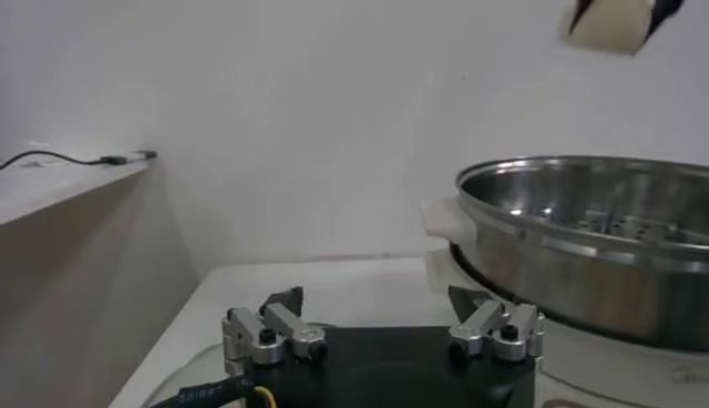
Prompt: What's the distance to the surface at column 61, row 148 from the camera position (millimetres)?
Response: approximately 640mm

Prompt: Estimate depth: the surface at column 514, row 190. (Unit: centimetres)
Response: approximately 47.4cm

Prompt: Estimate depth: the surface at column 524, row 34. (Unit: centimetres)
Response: approximately 58.9cm

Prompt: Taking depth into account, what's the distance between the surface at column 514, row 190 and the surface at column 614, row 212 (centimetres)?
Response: approximately 12.6cm

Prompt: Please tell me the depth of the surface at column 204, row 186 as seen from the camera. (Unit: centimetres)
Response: approximately 66.6cm

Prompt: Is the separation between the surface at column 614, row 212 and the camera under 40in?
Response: yep

